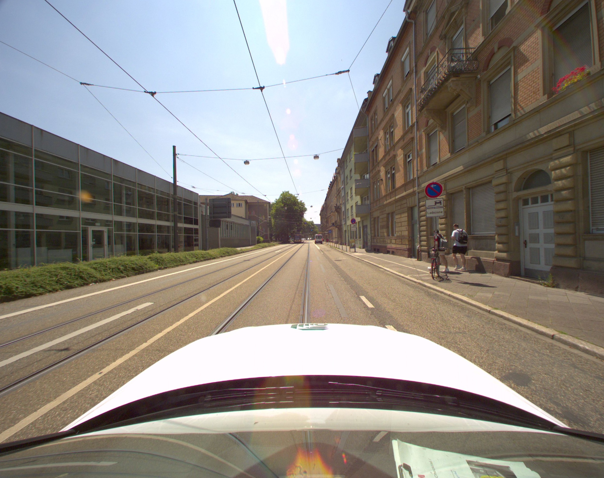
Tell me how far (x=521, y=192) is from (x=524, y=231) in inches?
49.9

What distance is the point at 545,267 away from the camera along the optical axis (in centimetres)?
663

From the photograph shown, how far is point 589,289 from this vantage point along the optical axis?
17.3ft

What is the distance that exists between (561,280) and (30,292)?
14641 millimetres

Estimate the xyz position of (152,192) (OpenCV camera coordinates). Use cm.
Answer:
(-1335, -384, 1966)

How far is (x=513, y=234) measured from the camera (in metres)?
7.41

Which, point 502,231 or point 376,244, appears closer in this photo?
point 502,231

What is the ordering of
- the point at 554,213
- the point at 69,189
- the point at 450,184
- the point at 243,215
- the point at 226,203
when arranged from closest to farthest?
the point at 554,213, the point at 450,184, the point at 69,189, the point at 226,203, the point at 243,215

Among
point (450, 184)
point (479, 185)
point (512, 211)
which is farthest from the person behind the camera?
point (450, 184)

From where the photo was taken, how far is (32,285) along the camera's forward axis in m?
6.74

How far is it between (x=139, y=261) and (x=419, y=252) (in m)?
15.1

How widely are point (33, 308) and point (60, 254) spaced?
10814 millimetres

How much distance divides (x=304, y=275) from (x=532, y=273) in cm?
751

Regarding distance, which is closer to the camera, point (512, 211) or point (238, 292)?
point (238, 292)

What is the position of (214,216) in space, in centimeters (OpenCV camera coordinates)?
(-1186, -275, 2939)

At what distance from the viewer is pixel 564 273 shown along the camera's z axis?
19.0ft

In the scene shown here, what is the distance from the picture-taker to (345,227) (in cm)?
4096

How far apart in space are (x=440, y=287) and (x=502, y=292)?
4.41 feet

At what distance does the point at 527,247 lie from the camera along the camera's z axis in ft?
23.6

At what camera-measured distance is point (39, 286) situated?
6894mm

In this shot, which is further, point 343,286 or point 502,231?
point 502,231

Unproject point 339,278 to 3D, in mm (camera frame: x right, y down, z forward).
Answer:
(1270, 1531, 8582)

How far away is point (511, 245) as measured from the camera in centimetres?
745
